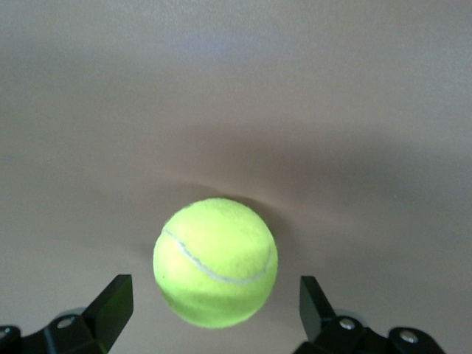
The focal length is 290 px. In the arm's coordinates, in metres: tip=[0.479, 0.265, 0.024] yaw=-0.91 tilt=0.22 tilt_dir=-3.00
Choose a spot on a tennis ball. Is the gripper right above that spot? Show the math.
Tennis ball: at (215, 262)
Where the gripper would land: (219, 282)
Error right in the picture ≈ 0.003 m
Error up in the picture ≈ 0.028 m
Picture right, in the arm's axes = (cos(yaw), sin(yaw)) = (cos(-0.91), sin(-0.91)) = (0.614, -0.790)
Picture up, in the arm's axes = (-sin(yaw), cos(yaw)) = (0.790, 0.614)
Move = error right × picture right + error up × picture up = 0.003 × (0.614, -0.790) + 0.028 × (0.790, 0.614) = (0.024, 0.015) m
New position = tip + move = (0.479, 0.265) + (0.024, 0.015) = (0.503, 0.280) m
Distance to move = √(0.024² + 0.015²) = 0.028 m
Lined up (within 0.02 m)? 0.028 ≥ 0.02, so no
